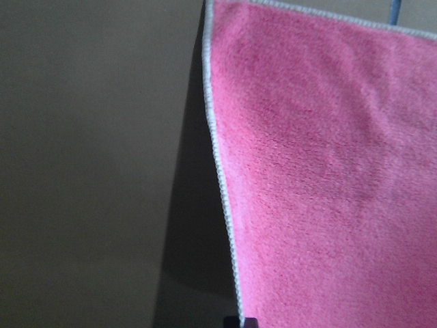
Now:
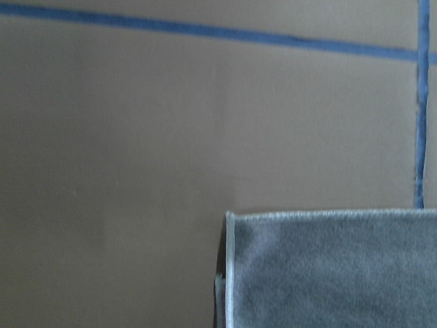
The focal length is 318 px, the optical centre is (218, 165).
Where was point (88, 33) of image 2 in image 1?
out of view
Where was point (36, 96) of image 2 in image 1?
out of view
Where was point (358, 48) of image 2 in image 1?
out of view
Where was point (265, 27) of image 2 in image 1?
out of view
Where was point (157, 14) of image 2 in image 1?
out of view
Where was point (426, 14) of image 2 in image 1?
out of view
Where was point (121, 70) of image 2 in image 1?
out of view
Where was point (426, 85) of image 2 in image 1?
out of view
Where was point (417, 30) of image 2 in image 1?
out of view
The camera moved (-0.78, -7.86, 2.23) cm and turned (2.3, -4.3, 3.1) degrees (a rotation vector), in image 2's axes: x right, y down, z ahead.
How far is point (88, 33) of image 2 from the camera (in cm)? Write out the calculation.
Match in image 1: out of view, so can't triangulate
Depth ≈ 22.0 cm
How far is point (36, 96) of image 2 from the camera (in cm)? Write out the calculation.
Match in image 1: out of view, so can't triangulate
Depth ≈ 21.3 cm
